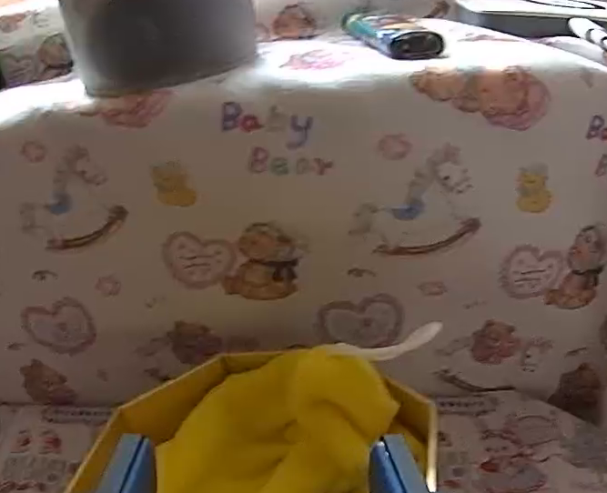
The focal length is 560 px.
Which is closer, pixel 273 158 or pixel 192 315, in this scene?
pixel 273 158

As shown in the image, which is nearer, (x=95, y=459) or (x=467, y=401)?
(x=95, y=459)

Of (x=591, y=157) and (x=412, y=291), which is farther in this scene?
(x=412, y=291)

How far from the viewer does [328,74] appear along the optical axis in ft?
0.60

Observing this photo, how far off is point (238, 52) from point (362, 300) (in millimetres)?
110

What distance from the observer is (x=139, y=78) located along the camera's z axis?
197 mm

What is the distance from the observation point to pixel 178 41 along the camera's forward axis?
19.3 cm

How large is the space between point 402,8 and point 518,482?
22.4 cm

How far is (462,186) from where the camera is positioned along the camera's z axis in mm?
189

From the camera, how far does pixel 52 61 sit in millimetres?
276

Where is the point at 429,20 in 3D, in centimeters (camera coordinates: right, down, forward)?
(5.7, -10.2, 23.1)

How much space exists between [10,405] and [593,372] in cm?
29.5

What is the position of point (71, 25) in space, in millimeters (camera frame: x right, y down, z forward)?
(-89, -89, 194)

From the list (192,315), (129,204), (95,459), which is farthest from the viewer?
(192,315)

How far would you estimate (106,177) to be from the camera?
19.8 cm

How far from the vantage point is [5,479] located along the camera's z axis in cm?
20.8

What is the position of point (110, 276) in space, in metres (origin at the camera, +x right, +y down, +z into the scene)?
(-0.079, 0.011, 0.218)

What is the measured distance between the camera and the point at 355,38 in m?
0.24

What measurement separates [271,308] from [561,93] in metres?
0.14

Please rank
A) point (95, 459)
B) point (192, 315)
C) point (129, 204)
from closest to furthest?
1. point (95, 459)
2. point (129, 204)
3. point (192, 315)

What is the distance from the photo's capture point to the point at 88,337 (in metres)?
0.23

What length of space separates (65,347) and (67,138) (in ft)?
0.33
